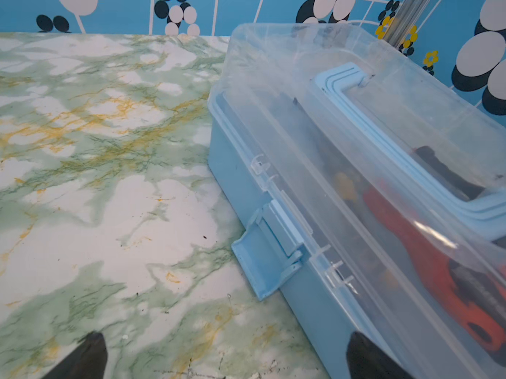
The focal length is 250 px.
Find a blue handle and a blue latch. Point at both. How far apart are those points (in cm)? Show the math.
Blue handle: pixel (497, 214), depth ≈ 11.2 cm
Blue latch: pixel (267, 252), depth ≈ 18.9 cm
Gap across the image ≈ 9.6 cm
Depth gap = 18.9 - 11.2 = 7.7 cm
Distance = √(gap across the image² + depth gap²) = √(9.6² + 7.7²) = 12.3 cm
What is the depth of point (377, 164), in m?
0.122
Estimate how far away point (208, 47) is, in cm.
42.0
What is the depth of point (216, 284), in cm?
19.6
